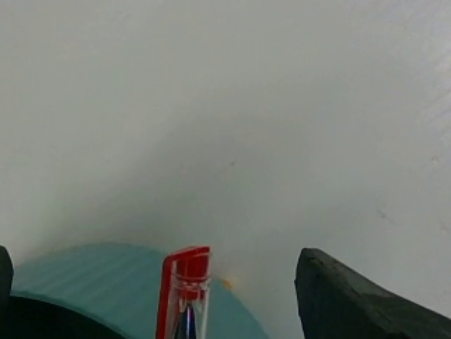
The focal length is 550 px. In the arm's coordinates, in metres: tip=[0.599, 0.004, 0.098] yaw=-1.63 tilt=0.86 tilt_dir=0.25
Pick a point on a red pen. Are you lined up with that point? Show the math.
Red pen: at (182, 317)
Where the gripper would land if lowered straight down: (228, 220)
Gap right in the image ≈ 0.015 m (measured parallel to the ground, though from here the point appears left of the landing spot)
Gap up in the image ≈ -0.010 m
Image right, in the arm's axes = (cos(yaw), sin(yaw)) = (cos(-1.63), sin(-1.63)) = (-0.059, -0.998)
Image up, in the arm's axes = (-sin(yaw), cos(yaw)) = (0.998, -0.059)
Move = gap right × image right + gap up × image up = 0.015 × (-0.059, -0.998) + (-0.010) × (0.998, -0.059) = (-0.011, -0.014) m
New position = tip + move = (0.599, 0.004) + (-0.011, -0.014) = (0.588, -0.010) m
Length of the move = √((-0.011)² + (-0.014)²) = 0.018 m
Lined up (within 0.02 m)? 0.018 < 0.02, so yes
